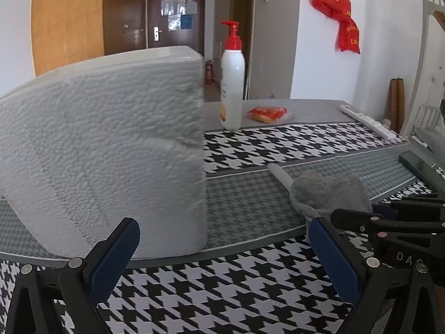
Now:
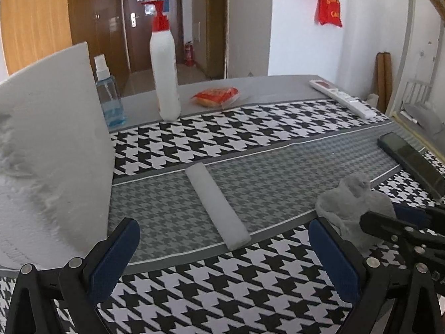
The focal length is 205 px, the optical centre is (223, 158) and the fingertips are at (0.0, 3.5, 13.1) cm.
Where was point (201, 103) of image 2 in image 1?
[256, 118]
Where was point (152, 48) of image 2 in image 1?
[228, 65]
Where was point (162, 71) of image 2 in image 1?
[235, 85]
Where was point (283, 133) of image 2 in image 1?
[314, 150]
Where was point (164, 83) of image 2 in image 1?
[234, 96]
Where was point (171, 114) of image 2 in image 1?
[234, 124]
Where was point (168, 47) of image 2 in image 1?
[240, 67]
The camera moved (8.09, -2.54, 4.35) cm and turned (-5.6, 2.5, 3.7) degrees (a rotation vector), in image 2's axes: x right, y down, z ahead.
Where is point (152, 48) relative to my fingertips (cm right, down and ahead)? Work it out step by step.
Match in image 1: (228, 65)
Lens distortion: too large to triangulate
Depth by eye ≈ 24.0 cm
Right of the camera ≈ -9.8 cm
Down from the camera ≈ -15.1 cm
Offset = (right, down, depth) - fingertips = (-9.8, -15.1, 24.0) - (0.0, 3.5, 13.1) = (-9.8, -18.6, 10.9) cm
Is that point where the fingertips would close? no
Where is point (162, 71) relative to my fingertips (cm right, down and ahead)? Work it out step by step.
Match in image 1: (235, 85)
Lens distortion: too large to triangulate
Depth by eye ≈ 26.0 cm
Right of the camera ≈ -8.6 cm
Down from the camera ≈ -12.3 cm
Offset = (right, down, depth) - fingertips = (-8.6, -12.3, 26.0) - (0.0, 3.5, 13.1) = (-8.6, -15.8, 12.9) cm
Is that point where the fingertips would close? no
